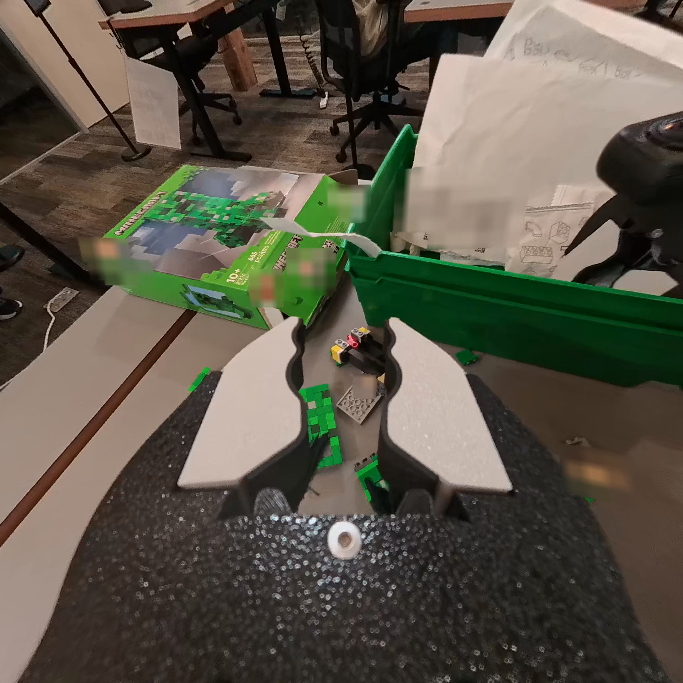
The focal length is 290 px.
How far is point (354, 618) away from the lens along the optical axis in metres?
0.041

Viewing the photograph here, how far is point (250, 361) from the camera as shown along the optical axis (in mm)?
98

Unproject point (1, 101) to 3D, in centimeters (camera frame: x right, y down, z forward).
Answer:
(-285.9, -201.5, 241.0)

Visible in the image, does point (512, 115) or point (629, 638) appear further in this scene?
point (512, 115)

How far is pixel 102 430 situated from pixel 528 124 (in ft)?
1.709

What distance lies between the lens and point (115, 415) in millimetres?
334

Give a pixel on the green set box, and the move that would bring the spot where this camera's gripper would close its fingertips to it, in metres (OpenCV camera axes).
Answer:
(221,240), offset (-0.147, -0.115, 0.208)

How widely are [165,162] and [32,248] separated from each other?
109.9 cm

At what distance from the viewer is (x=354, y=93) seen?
1.582m

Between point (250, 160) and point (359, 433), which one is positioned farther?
point (250, 160)

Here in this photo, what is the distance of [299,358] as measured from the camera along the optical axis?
102mm

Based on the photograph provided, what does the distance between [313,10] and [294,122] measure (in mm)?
2660

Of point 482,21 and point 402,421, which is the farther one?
point 482,21

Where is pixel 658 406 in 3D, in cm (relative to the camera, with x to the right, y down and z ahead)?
(28.9, 5.9, 26.1)

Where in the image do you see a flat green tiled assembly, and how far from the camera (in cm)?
(321, 414), 28.5 cm

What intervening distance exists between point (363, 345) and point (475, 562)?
272 mm

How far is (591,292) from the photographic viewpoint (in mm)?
190

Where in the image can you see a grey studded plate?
[357,404]

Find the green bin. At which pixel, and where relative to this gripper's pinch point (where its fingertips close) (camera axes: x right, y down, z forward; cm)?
(517, 306), offset (13.5, -1.7, 7.6)

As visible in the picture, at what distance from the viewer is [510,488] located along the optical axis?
0.062 m

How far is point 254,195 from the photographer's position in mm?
397
